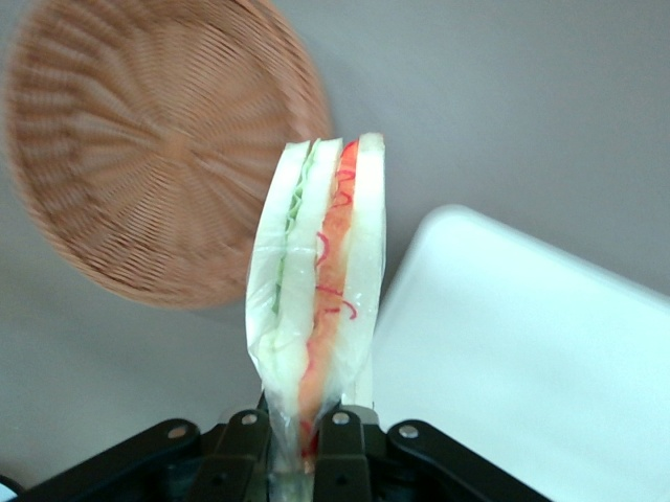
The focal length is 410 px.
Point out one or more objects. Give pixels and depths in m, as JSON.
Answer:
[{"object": "basket", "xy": [157, 146], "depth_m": 0.389}, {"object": "tray", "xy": [522, 355], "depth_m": 0.411}, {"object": "sandwich", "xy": [318, 303], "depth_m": 0.135}]

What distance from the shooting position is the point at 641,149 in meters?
0.358

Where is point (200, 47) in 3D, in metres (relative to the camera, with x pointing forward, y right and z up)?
(0.362, -0.123, 0.187)

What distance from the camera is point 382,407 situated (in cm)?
43.9

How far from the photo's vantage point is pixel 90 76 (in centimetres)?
37.6

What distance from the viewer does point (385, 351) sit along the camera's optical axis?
0.424 meters

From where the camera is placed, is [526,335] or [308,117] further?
[526,335]

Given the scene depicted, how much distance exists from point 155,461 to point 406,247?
32.6 centimetres

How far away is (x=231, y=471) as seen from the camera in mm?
88

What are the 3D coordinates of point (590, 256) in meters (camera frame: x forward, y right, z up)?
(0.383, 0.240, 0.000)

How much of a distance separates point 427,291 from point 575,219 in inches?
5.98

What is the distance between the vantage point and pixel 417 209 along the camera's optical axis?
0.390m

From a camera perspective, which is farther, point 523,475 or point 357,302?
point 523,475

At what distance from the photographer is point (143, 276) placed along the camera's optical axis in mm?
393

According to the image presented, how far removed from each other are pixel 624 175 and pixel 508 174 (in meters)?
0.102

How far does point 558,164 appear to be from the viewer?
14.48 inches

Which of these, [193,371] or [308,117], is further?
[193,371]

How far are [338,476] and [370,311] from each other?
0.193 ft
